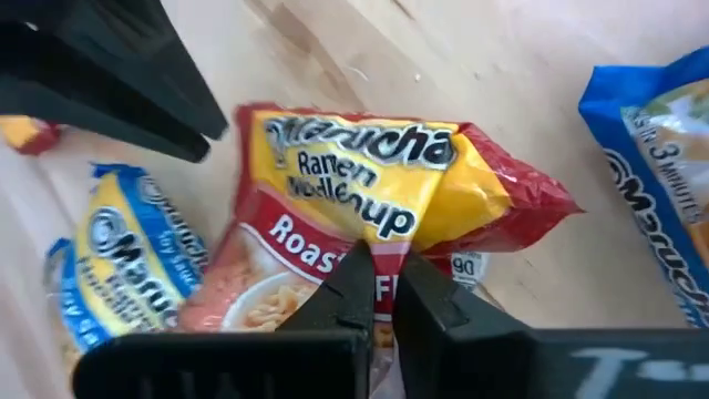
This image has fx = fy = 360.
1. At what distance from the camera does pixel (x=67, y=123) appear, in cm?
12.2
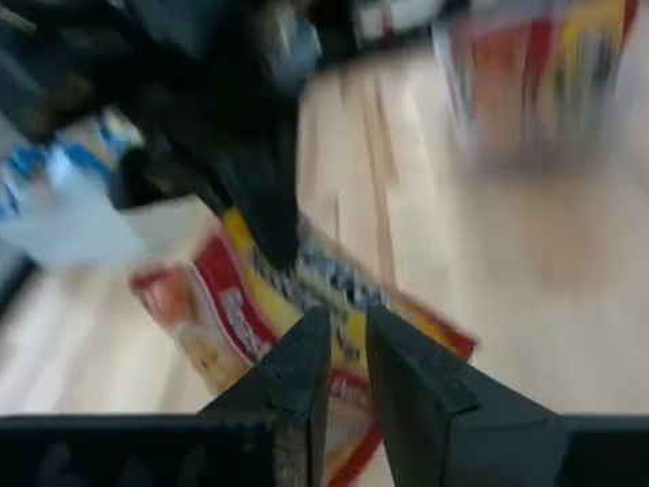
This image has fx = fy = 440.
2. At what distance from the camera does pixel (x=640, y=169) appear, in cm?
33.0
